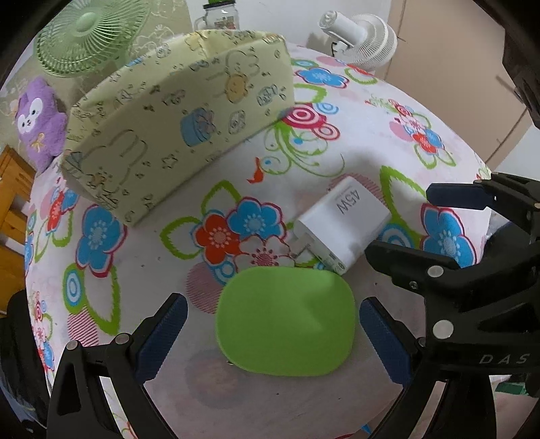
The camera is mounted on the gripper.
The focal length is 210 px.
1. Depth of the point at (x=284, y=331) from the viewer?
Roughly 121 mm from the viewpoint.
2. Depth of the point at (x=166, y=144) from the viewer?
Roughly 126 mm from the viewpoint.
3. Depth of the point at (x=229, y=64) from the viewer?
Roughly 108 mm from the viewpoint.
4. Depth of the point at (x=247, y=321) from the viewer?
Roughly 124 mm from the viewpoint.
